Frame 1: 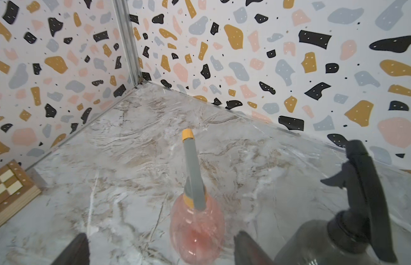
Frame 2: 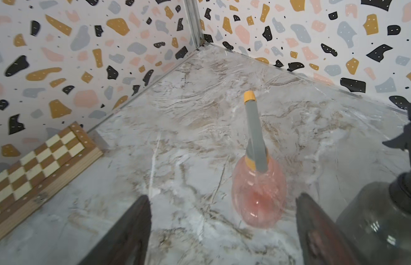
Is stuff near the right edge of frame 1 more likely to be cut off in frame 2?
Yes.
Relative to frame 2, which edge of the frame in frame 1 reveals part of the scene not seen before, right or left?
Right.
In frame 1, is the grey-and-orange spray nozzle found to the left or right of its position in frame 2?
Left.
